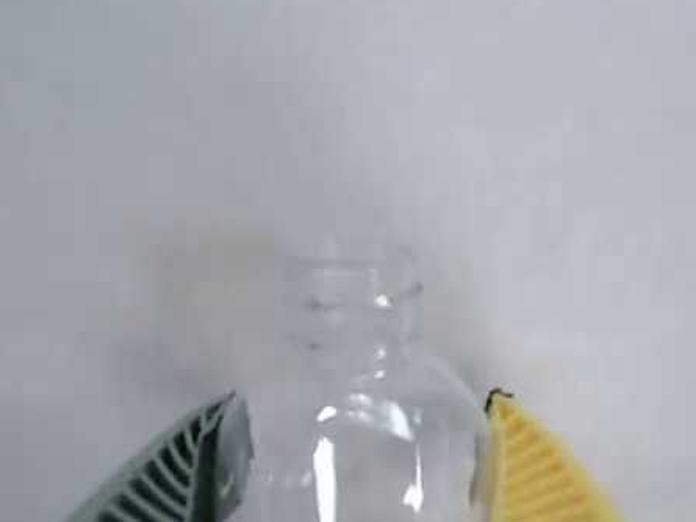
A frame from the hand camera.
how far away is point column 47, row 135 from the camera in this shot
about 5.7 inches
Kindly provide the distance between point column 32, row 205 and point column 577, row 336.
about 4.6 inches
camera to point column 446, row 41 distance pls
about 5.5 inches
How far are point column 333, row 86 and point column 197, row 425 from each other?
about 2.8 inches
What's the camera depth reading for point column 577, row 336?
about 5.7 inches
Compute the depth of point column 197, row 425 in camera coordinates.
about 5.1 inches
